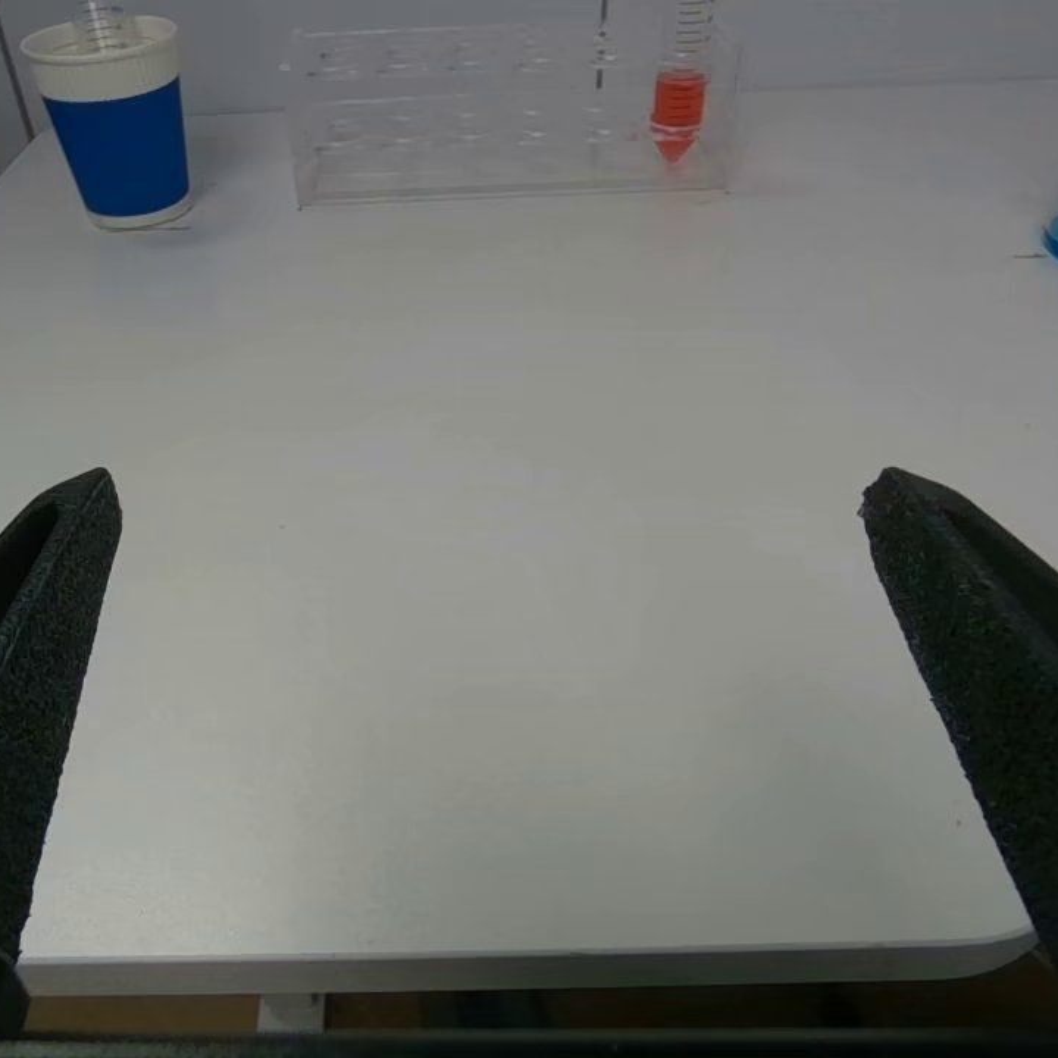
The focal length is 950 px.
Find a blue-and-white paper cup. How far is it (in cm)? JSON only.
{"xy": [119, 118], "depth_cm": 48.6}
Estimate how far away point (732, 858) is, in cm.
22.7
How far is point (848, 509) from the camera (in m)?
0.319
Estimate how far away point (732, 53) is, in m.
0.522
